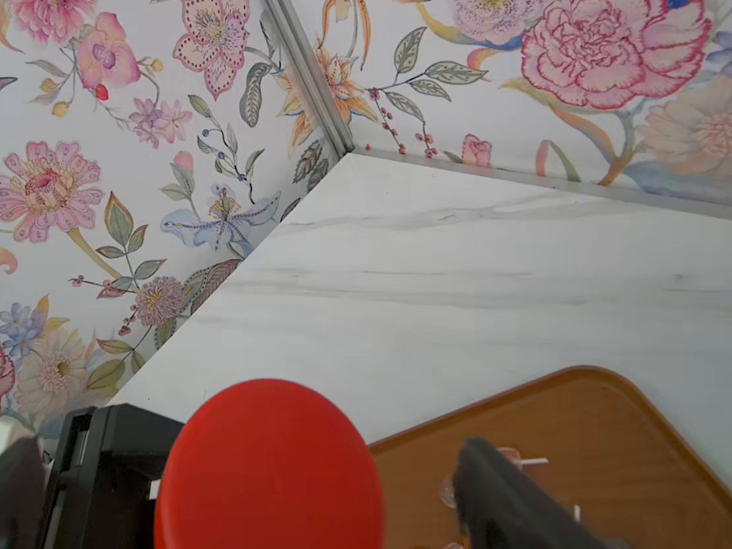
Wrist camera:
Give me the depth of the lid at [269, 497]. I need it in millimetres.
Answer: roughly 121 millimetres
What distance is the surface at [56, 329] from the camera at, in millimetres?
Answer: roughly 610 millimetres
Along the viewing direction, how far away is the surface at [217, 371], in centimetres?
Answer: roughly 60.9 centimetres
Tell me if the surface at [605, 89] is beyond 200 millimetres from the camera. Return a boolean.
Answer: true
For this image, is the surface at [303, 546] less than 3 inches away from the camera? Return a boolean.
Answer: false
